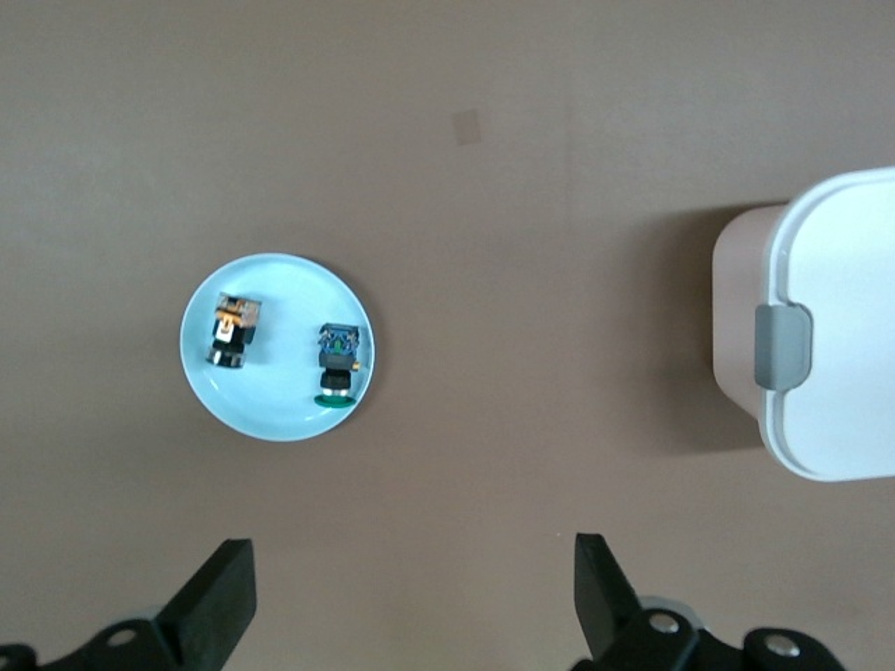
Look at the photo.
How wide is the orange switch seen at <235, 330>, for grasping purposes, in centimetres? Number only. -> 3.5
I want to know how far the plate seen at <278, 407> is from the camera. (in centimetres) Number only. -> 54.1
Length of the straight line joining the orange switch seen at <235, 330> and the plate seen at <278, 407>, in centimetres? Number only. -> 9.4
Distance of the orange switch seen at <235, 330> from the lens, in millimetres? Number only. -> 491
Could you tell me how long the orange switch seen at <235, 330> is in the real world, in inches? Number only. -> 2.5
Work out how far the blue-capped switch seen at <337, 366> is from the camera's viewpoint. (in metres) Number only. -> 0.509
